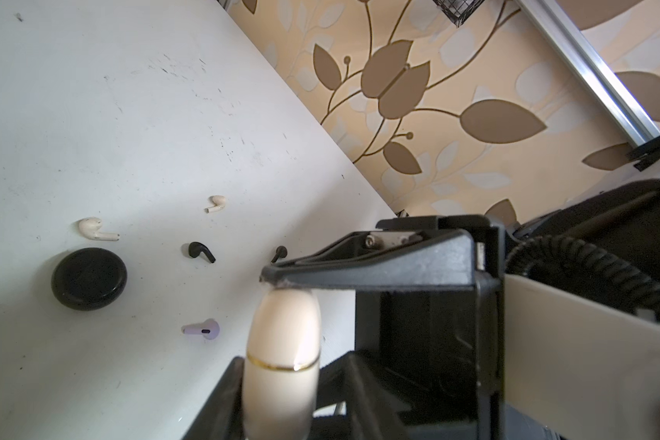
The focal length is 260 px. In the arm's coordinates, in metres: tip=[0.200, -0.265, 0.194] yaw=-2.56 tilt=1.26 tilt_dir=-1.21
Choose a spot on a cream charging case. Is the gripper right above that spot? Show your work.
Cream charging case: pixel (280, 374)
Where the gripper would land: (164, 428)
Error right in the image ≈ -0.020 m, ignoring height (the point only appears right of the landing spot because of the viewpoint)
Error up in the image ≈ -0.006 m, ignoring height (the point only appears above the landing spot because of the viewpoint)
Image right, in the arm's axes = (cos(yaw), sin(yaw)) = (cos(-2.56), sin(-2.56)) = (-0.836, -0.549)
Image up, in the arm's axes = (-sin(yaw), cos(yaw)) = (0.549, -0.836)
Move = error right × image right + error up × image up = -0.020 × (-0.836, -0.549) + (-0.006) × (0.549, -0.836) = (0.013, 0.016) m
Target = tip + move = (0.200, -0.265) + (0.013, 0.016) = (0.213, -0.249) m
Length of the move = √(0.013² + 0.016²) = 0.021 m
Lined up (within 0.02 m)? 0.021 ≥ 0.02, so no
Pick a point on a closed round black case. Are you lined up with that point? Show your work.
Closed round black case: pixel (89, 278)
Where the gripper would land: (164, 428)
Error right in the image ≈ -0.091 m
Error up in the image ≈ 0.085 m
Image right, in the arm's axes = (cos(yaw), sin(yaw)) = (cos(-2.56), sin(-2.56)) = (-0.836, -0.549)
Image up, in the arm's axes = (-sin(yaw), cos(yaw)) = (0.549, -0.836)
Move = error right × image right + error up × image up = -0.091 × (-0.836, -0.549) + 0.085 × (0.549, -0.836) = (0.123, -0.021) m
Target = tip + move = (0.200, -0.265) + (0.123, -0.021) = (0.323, -0.286) m
Length of the move = √(0.123² + (-0.021)²) = 0.125 m
Lined up (within 0.02 m)? 0.125 ≥ 0.02, so no
